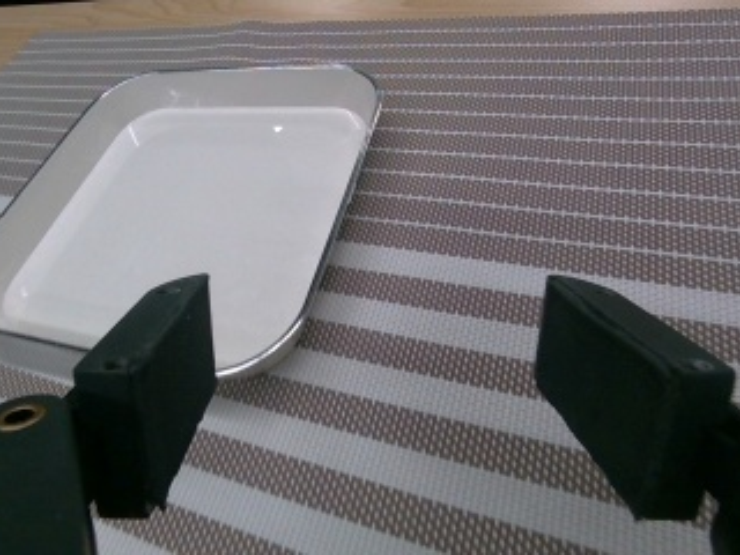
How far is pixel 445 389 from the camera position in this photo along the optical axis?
0.150m

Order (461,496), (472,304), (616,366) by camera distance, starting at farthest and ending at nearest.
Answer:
1. (472,304)
2. (461,496)
3. (616,366)

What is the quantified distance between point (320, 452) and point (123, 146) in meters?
0.189

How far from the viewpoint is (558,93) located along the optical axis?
0.705 feet

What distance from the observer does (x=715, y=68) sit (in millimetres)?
206

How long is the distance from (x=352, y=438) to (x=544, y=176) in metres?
0.118

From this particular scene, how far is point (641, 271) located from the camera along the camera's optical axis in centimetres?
16.3

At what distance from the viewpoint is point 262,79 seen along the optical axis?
0.233 meters

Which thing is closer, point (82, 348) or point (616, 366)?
point (616, 366)

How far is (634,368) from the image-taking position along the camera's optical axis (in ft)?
0.245

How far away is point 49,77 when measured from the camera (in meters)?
0.306

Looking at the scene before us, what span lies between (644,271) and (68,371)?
0.651 ft

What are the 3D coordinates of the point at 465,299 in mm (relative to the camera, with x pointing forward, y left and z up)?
(166, -31, -7)

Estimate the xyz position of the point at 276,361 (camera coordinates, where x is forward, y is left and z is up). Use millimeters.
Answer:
(157, 30, -27)

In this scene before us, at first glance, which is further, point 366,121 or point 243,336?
point 366,121

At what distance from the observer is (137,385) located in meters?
0.065

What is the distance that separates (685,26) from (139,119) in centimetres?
25.7

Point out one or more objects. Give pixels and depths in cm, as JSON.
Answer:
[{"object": "placemat", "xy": [595, 174], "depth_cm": 18.7}, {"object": "white tray", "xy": [181, 195], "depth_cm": 21.6}]
